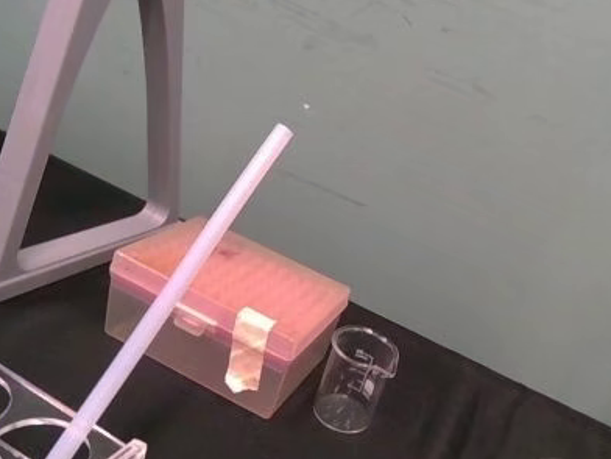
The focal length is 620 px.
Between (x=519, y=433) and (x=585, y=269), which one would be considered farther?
(x=585, y=269)

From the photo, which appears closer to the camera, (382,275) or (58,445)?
(58,445)

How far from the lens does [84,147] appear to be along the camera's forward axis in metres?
0.919

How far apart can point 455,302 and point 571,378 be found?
6.56 inches

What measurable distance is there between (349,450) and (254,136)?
53.2 cm

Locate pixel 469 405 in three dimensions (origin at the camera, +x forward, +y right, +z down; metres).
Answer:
(0.396, 0.110, 0.118)

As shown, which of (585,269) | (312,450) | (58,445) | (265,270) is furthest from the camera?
(585,269)

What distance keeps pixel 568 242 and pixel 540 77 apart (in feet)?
0.603

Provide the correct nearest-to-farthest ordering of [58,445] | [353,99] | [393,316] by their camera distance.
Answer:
[58,445]
[353,99]
[393,316]

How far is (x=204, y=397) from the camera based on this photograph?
0.342 m

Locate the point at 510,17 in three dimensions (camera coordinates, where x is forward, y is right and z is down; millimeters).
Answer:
(630, 213, -220)

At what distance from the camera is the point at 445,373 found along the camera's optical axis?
421 mm

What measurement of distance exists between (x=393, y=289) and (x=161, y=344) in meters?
0.463

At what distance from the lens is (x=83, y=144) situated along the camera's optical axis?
3.013 ft

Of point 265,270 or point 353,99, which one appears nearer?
point 265,270

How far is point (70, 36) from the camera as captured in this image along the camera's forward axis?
13.26 inches

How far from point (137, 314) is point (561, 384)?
1.827 ft

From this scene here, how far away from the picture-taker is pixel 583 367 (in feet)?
2.264

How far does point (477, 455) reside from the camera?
0.352 metres

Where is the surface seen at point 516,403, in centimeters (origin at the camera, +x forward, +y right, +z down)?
(41.0, 14.8, 12.2)

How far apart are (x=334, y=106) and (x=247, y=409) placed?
1.559 feet

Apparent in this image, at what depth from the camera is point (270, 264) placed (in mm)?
384

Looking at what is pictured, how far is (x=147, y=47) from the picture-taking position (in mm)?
410
